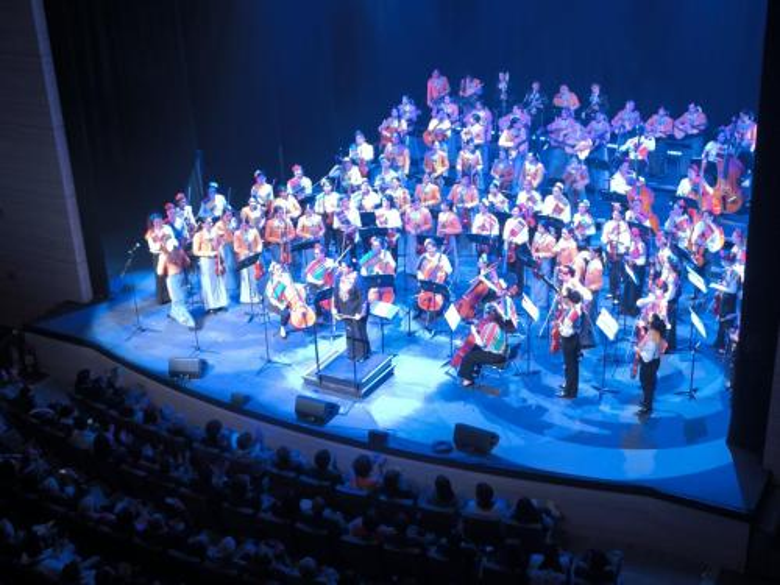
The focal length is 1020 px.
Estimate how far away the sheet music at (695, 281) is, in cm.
1241.4
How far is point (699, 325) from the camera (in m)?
11.949
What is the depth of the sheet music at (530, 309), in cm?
1260.2
